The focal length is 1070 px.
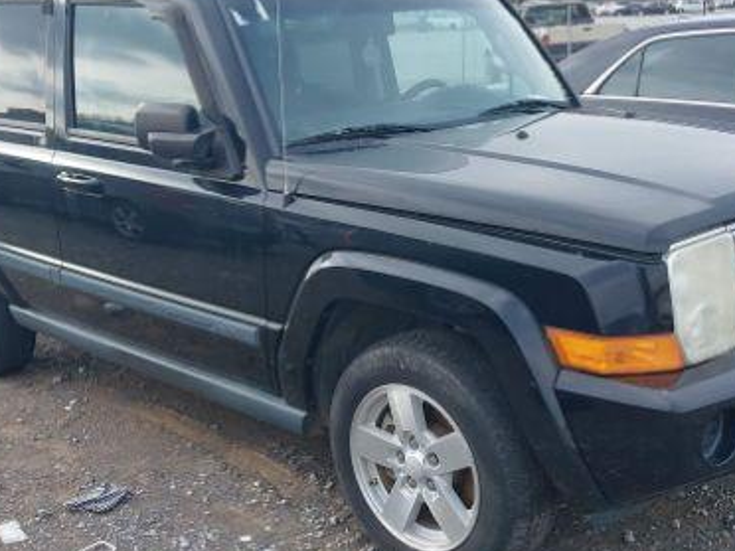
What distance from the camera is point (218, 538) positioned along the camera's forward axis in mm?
3852

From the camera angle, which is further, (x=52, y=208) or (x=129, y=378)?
(x=129, y=378)

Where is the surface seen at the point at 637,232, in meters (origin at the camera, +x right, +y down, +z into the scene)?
(0.72, -0.12, 2.84)

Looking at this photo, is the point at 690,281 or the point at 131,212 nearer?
the point at 690,281

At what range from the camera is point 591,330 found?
285 cm

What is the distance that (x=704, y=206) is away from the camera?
9.85ft

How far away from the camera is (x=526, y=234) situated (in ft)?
9.83

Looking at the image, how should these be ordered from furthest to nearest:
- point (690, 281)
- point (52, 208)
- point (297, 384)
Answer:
1. point (52, 208)
2. point (297, 384)
3. point (690, 281)

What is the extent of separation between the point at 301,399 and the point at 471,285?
0.98 metres

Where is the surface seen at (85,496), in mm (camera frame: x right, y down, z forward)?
(-1128, 887, 4250)

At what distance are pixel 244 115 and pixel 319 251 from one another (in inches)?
23.5

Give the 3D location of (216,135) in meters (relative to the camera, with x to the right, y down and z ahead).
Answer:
(-0.52, -0.48, 3.71)

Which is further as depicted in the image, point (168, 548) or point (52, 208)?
point (52, 208)

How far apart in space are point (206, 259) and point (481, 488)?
4.49 ft

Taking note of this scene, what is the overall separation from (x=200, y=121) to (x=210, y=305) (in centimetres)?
68

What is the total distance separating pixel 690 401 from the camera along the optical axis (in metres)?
2.80

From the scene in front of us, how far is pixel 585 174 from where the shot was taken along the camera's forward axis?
326cm

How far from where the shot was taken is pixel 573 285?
113 inches

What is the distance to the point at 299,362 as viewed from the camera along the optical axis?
3.65 m

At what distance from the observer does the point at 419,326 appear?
3.37m

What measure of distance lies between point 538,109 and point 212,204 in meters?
1.44

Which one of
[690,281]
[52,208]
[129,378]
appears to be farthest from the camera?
[129,378]

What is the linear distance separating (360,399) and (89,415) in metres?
2.11
